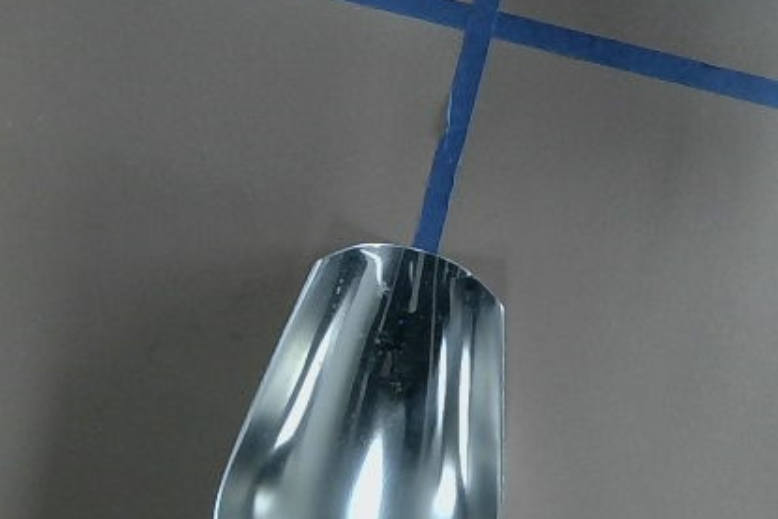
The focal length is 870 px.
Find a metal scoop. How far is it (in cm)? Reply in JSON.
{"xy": [364, 478], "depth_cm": 30.4}
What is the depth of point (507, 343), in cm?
33.2
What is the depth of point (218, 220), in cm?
32.7
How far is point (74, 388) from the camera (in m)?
0.33
